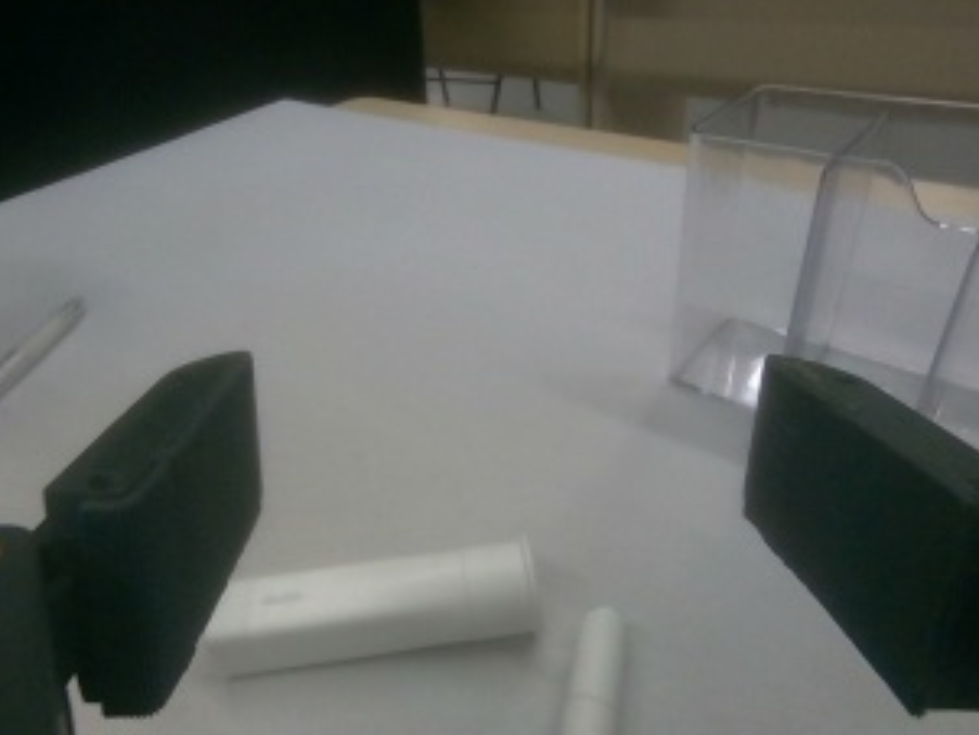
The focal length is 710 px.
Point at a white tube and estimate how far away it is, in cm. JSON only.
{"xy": [356, 613], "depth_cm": 18.4}
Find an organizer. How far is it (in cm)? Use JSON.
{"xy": [905, 226], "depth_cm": 19.7}
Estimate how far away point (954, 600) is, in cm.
6.6
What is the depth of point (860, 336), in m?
0.222
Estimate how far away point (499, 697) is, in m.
0.184
